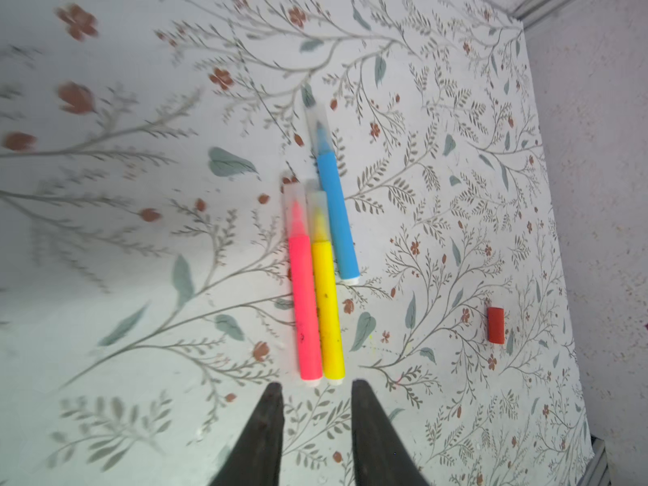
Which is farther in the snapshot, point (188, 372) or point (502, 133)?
point (502, 133)

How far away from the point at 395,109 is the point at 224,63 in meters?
0.166

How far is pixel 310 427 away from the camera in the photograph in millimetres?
198

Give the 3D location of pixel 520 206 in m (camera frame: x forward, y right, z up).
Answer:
(0.405, 0.291, 0.051)

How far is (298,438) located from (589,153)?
61.0cm

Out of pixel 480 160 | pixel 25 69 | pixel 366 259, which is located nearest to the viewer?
pixel 25 69

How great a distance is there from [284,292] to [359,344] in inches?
3.22

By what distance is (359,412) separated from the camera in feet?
0.257

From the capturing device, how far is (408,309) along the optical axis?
0.860ft

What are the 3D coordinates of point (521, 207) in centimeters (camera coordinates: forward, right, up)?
(40.7, 29.3, 5.0)

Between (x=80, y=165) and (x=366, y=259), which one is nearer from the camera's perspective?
(x=80, y=165)

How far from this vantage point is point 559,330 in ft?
1.470

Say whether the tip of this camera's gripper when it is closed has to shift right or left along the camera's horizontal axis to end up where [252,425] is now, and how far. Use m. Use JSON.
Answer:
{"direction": "left", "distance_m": 0.017}

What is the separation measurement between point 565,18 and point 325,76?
0.522 m

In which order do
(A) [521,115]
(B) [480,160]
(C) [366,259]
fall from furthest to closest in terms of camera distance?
(A) [521,115]
(B) [480,160]
(C) [366,259]

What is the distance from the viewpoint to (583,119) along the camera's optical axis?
46.7 cm

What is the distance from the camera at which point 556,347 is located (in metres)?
0.435

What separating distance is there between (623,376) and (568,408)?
132 millimetres

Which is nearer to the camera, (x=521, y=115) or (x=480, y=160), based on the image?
(x=480, y=160)

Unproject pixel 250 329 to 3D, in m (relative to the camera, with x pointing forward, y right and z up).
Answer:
(0.180, -0.049, -0.053)

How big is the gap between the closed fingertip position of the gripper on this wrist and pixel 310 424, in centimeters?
12.8

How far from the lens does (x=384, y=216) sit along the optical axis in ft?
0.836

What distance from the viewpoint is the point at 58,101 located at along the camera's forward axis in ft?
0.448

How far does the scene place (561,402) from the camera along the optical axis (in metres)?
0.431

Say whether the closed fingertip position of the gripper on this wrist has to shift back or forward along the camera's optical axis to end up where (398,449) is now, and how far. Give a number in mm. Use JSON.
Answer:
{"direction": "back", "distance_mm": 31}

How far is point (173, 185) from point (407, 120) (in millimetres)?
230

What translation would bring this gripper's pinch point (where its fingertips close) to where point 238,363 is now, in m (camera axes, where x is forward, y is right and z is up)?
(0.080, -0.053, -0.023)
